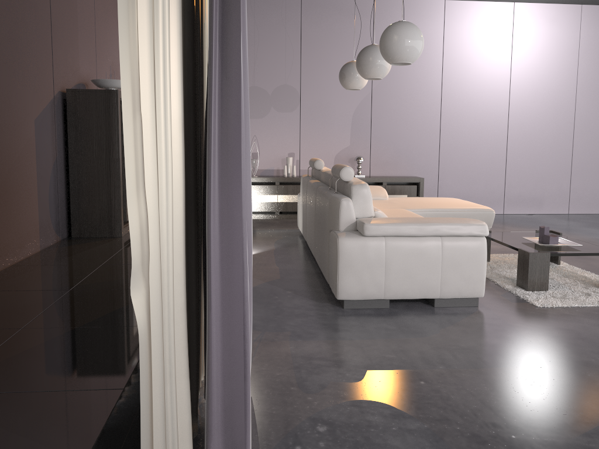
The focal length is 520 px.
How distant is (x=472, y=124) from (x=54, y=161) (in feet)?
18.7

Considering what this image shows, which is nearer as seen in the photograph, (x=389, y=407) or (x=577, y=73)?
(x=389, y=407)

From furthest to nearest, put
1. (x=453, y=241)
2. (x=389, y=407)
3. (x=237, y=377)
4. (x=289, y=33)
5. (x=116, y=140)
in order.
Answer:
1. (x=289, y=33)
2. (x=116, y=140)
3. (x=453, y=241)
4. (x=389, y=407)
5. (x=237, y=377)

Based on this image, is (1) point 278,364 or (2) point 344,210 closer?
(1) point 278,364

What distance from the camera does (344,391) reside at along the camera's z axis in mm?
2103

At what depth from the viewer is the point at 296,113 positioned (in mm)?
7170

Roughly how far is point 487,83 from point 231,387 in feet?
22.4

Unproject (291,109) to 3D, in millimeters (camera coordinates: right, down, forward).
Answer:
(-117, -1242, 7158)

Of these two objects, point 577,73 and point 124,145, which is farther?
point 577,73

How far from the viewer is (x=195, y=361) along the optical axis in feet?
5.63

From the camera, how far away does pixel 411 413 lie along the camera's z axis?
1.94 metres

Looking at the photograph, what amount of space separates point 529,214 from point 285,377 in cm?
642

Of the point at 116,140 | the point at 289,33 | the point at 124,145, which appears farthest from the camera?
the point at 289,33

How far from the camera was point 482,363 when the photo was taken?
239cm

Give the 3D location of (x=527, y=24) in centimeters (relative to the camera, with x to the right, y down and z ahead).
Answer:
(323, -247, 732)

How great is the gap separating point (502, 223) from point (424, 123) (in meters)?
1.73

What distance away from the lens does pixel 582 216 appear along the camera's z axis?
742 cm

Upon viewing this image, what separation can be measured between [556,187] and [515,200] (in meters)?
0.64

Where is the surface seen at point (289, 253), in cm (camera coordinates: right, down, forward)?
(-9, 50, 475)

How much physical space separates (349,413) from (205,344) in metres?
0.60

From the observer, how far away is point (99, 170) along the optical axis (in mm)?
3771

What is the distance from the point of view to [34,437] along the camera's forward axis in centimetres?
123

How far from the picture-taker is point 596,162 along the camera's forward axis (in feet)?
25.0
